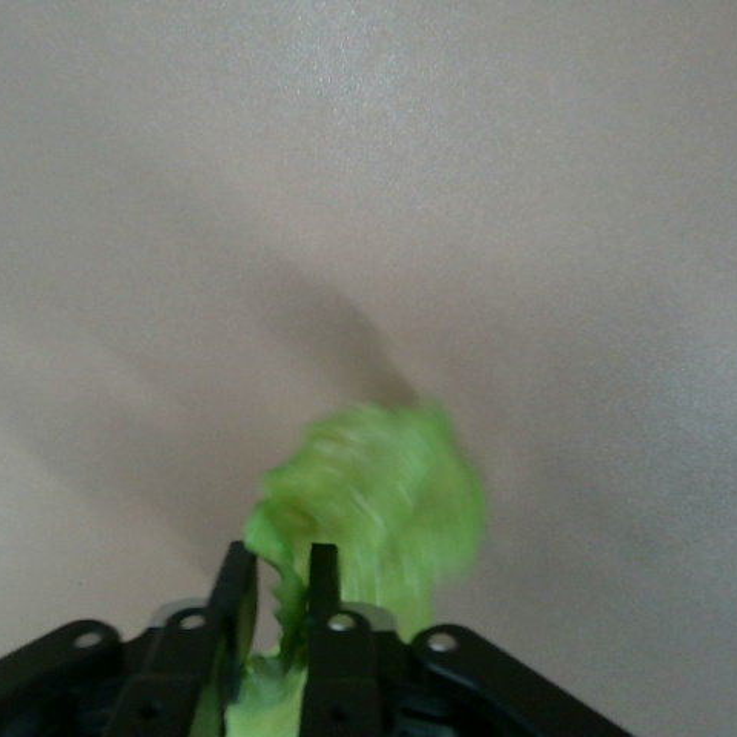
(1) sideways offset the lettuce vs gripper
A: right: 3.0 centimeters
B: left: 3.0 centimeters
Solution: A: right: 3.0 centimeters
(2) The lettuce: how far in front of the fingers, along the direction the hand points?
Solution: 2.8 centimeters
